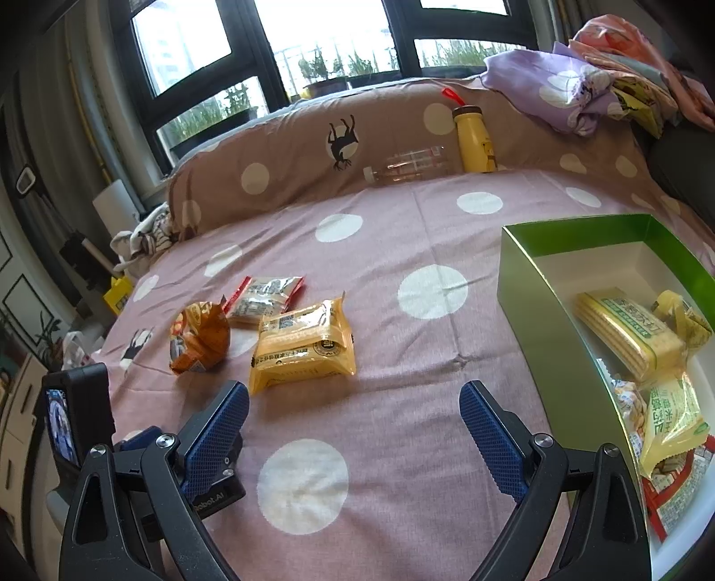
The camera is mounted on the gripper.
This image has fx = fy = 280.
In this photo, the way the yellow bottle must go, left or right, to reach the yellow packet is left.
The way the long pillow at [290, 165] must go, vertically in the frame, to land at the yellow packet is down.
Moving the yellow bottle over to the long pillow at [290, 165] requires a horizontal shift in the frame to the left.
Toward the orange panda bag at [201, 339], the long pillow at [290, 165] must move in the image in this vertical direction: down.
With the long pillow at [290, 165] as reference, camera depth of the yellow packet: closer.
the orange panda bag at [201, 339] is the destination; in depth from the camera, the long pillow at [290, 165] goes closer
